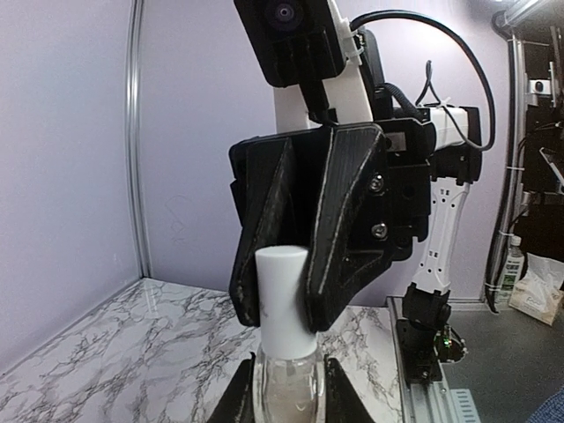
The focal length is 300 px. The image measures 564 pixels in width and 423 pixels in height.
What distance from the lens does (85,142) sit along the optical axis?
613 mm

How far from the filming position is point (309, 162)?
0.126 metres

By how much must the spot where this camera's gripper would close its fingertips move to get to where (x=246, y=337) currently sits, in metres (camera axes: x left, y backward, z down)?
(0.086, -0.483, 0.196)

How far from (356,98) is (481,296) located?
2.555ft

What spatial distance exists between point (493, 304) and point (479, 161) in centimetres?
45.3

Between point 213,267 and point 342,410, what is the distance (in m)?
0.799

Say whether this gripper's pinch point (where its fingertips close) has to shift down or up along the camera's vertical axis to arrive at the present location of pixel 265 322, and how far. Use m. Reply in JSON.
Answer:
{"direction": "up", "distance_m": 0.024}

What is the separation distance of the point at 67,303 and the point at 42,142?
0.382m

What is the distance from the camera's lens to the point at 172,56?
0.701 meters

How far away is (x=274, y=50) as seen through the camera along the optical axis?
112 mm

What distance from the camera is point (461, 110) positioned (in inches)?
14.64

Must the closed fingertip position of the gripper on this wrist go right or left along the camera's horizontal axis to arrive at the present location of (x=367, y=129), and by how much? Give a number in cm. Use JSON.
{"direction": "right", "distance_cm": 3.2}

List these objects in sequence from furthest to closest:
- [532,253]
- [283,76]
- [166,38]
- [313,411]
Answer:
1. [166,38]
2. [532,253]
3. [283,76]
4. [313,411]

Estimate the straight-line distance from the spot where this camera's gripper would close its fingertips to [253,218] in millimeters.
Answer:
54

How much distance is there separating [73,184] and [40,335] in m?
0.364

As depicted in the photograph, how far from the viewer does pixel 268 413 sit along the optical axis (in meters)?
0.063

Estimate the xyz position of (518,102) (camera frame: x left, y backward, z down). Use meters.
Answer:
(-0.551, -0.525, -0.272)

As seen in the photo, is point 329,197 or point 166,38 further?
point 166,38

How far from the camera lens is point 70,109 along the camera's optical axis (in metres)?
0.545

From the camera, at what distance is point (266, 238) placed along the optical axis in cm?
9.1

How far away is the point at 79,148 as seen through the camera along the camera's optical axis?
59.4 cm

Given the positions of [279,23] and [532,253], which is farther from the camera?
[532,253]

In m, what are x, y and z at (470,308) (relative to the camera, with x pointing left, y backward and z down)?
(-0.471, -0.644, 0.237)

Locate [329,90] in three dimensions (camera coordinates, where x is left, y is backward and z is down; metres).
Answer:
(-0.020, -0.134, -0.061)

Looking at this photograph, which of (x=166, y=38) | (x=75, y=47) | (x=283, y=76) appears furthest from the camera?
(x=166, y=38)

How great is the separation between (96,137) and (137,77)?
227 mm

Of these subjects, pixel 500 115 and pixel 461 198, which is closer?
pixel 461 198
